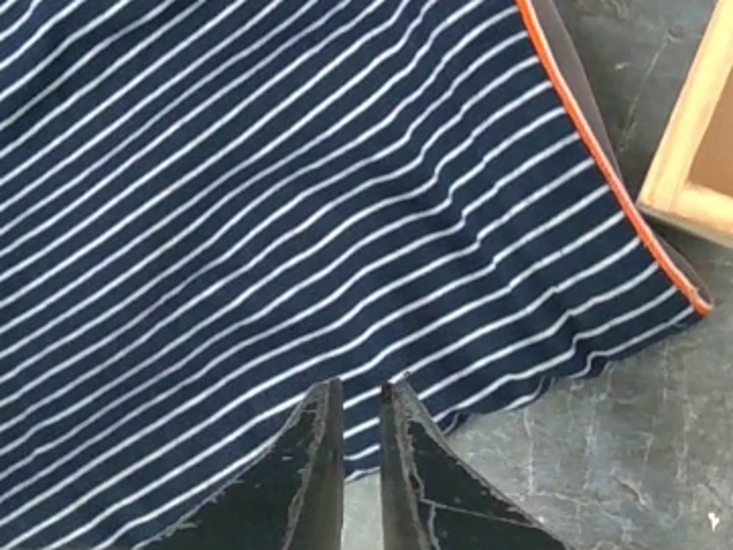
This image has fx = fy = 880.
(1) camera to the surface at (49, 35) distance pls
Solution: 0.237 metres.
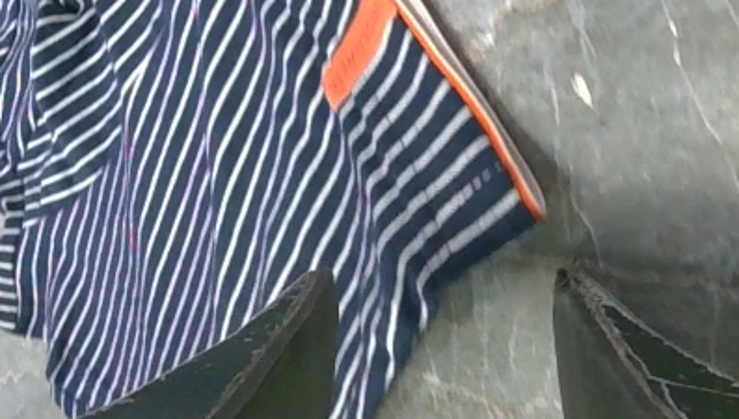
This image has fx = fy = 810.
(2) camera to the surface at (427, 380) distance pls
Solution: 0.185 metres.
